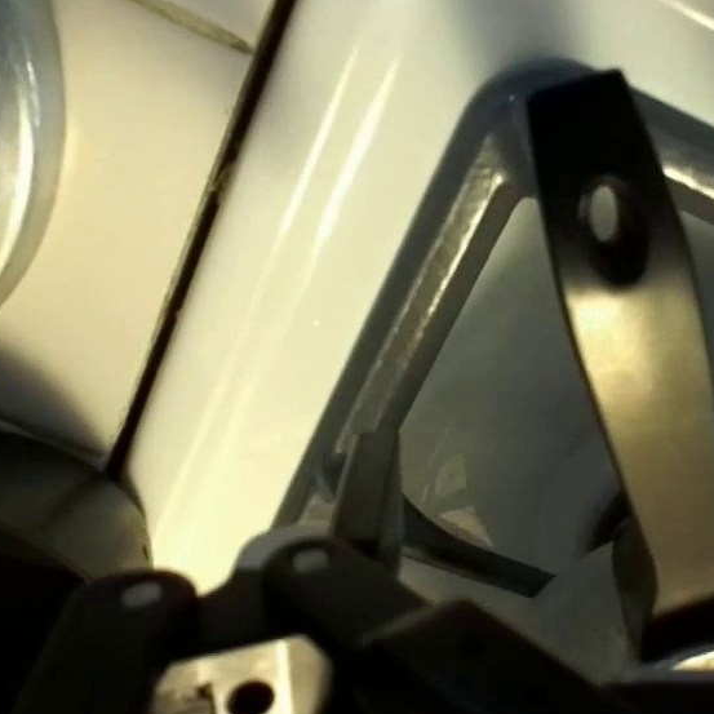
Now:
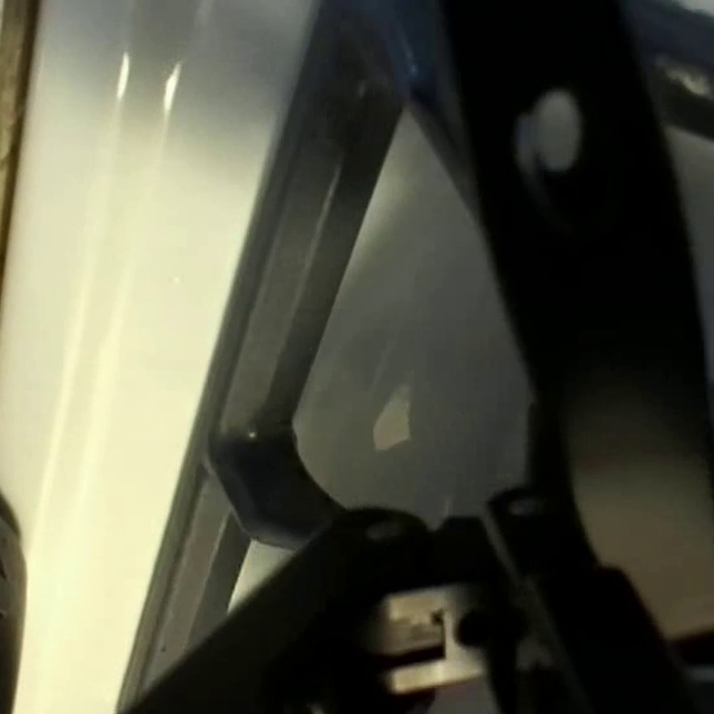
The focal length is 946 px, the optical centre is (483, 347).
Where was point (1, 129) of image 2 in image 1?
[206, 194]
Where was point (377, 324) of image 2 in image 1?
[465, 374]
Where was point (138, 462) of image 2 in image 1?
[257, 476]
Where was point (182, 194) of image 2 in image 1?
[338, 254]
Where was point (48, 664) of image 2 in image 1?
hidden
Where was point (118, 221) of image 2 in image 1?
[284, 272]
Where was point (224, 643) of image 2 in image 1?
on the gripper
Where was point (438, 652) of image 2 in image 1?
on the gripper
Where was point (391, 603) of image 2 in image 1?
on the gripper
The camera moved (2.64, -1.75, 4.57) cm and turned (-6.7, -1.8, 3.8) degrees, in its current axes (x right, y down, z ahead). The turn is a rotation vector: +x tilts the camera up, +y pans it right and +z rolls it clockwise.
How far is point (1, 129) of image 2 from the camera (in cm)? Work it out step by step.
In image 1: (206, 194)
Lens distortion: small
Corrected for the turn = (206, 194) rotated by (6.7, 1.8, -3.8) degrees = (218, 98)
Parallax in x = 218 - 1 = 217 px
Pixels from centre = 218 - 483 = -265 px
Depth = (focal length · move right - pixels from centre · move ahead) / parallax = (946 · 2.64 - (-265) · 4.57) / 217 = (2497.44 - (-1211.05)) / 217 = 3708.49 / 217 = 17.1 cm
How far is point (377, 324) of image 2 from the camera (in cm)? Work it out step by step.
In image 1: (465, 374)
Lens distortion: small
Corrected for the turn = (465, 374) rotated by (6.7, 1.8, -3.8) degrees = (493, 263)
Parallax in x = 493 - 377 = 116 px
Pixels from centre = 493 - 483 = 10 px
Depth = (focal length · move right - pixels from centre · move ahead) / parallax = (946 · 2.64 - 10 · 4.57) / 116 = (2497.44 - 45.7) / 116 = 2451.74 / 116 = 21.1 cm
